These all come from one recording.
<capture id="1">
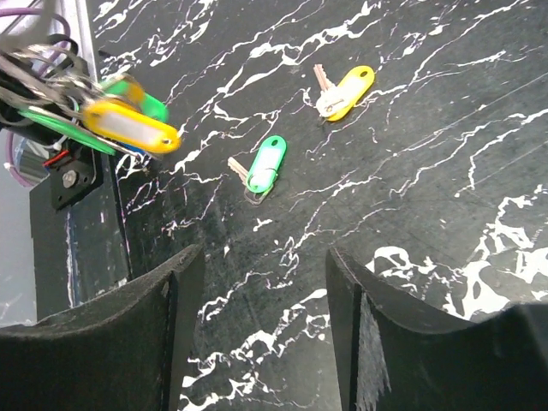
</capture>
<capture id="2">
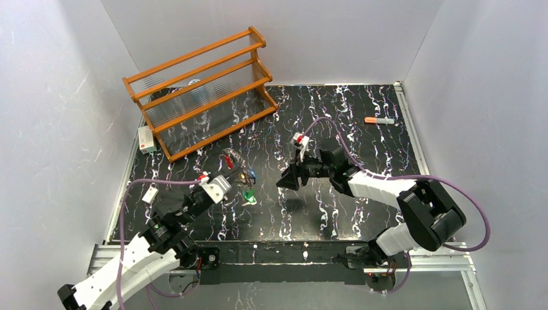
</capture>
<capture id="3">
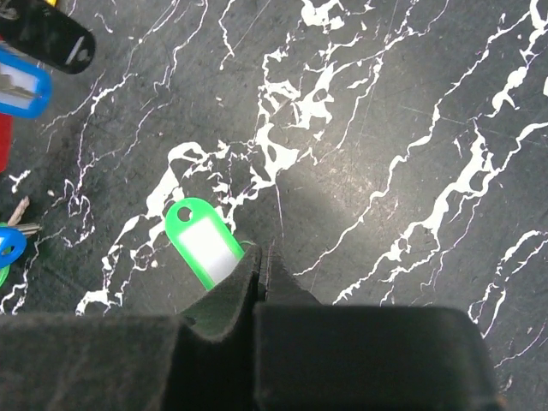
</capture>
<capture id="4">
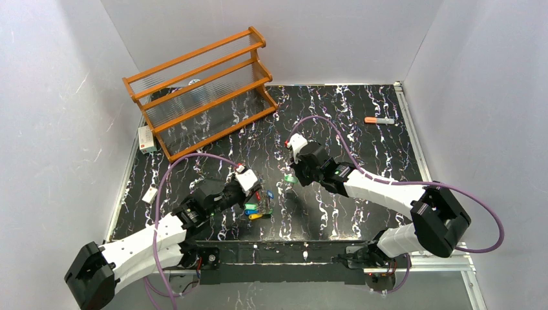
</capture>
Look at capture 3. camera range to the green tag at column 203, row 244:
15.3 centimetres.
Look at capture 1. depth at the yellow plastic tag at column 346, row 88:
27.2 centimetres.
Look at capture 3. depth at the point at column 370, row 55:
21.1 centimetres.
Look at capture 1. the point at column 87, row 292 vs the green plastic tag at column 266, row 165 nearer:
The green plastic tag at column 266, row 165.
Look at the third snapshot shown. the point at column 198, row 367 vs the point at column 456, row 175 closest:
The point at column 198, row 367.
